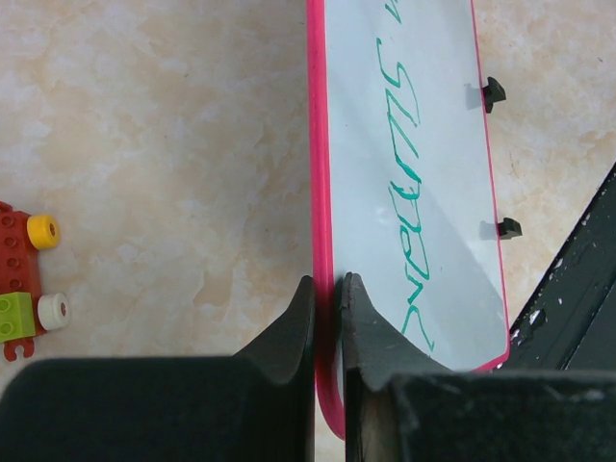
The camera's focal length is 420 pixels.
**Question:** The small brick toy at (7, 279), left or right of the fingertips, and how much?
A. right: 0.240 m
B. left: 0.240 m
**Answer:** B

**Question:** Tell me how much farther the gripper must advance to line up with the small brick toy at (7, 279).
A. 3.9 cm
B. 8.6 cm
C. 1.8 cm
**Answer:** B

